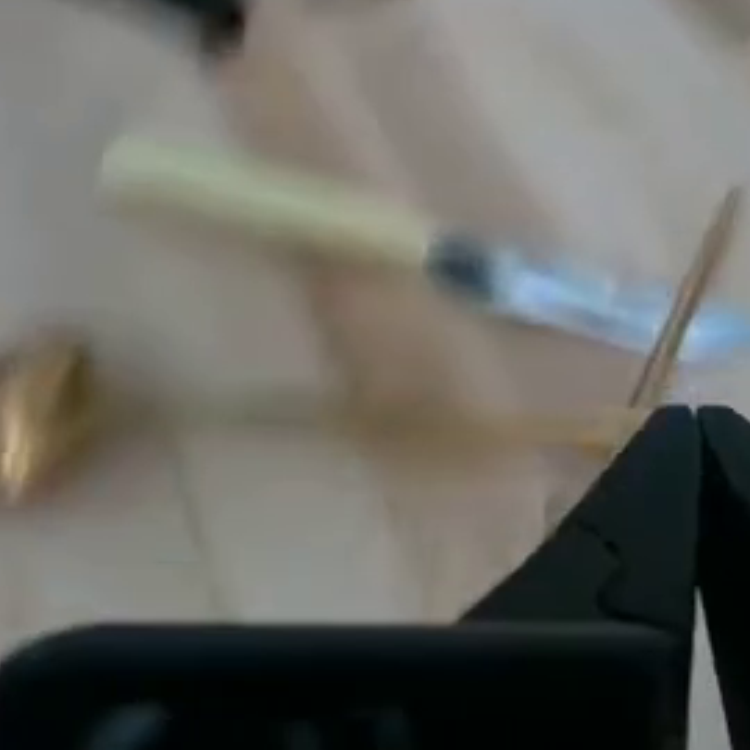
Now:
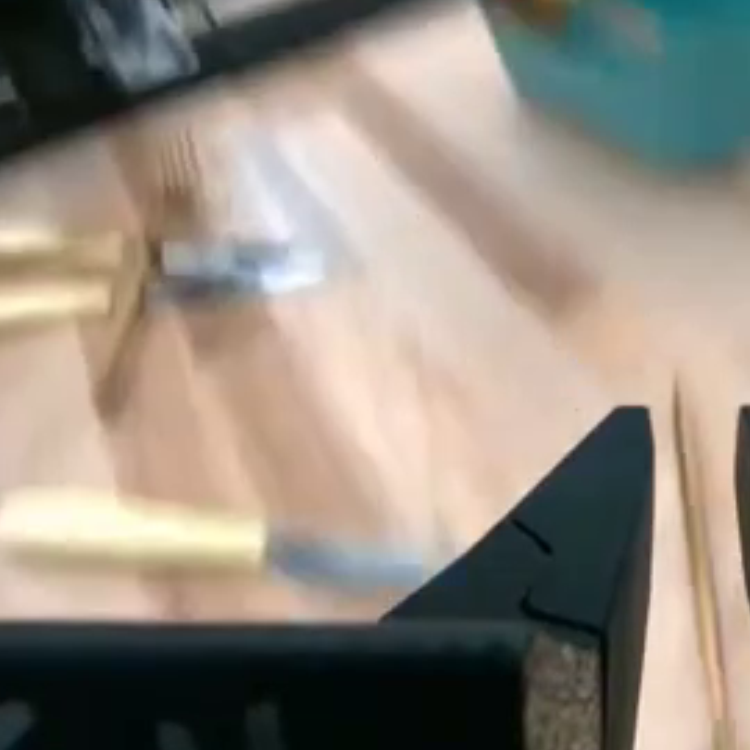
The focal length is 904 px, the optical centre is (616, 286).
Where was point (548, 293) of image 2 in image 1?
[723, 12]
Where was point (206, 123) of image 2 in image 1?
out of view
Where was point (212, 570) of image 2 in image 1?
[366, 261]
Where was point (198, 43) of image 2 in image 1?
out of view
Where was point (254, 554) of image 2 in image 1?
[414, 253]
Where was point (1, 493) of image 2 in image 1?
[100, 138]
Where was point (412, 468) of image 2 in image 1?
[582, 186]
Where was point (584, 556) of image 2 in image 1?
on the gripper
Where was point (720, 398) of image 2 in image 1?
out of view
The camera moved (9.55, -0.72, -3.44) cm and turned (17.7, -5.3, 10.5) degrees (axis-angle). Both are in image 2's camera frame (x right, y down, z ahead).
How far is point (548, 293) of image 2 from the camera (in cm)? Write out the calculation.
Match in image 1: (723, 12)
Lens distortion: small
With the camera's turn undone = (723, 12) rotated by (-17.7, 5.3, -10.5) degrees = (777, 275)
Parallax in x = 777 - 548 = 229 px
Pixels from centre = 777 - 616 = 161 px
Depth = (focal length × move right - pixels from centre × move ahead) / parallax = (904 × 9.55 - 161 × (-3.44)) / 229 = (8633.2 - (-553.84)) / 229 = 9187.04 / 229 = 40.1 cm
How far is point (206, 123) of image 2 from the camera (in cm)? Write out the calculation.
Match in image 1: out of view, so can't triangulate
Depth by eye ≈ 58.2 cm
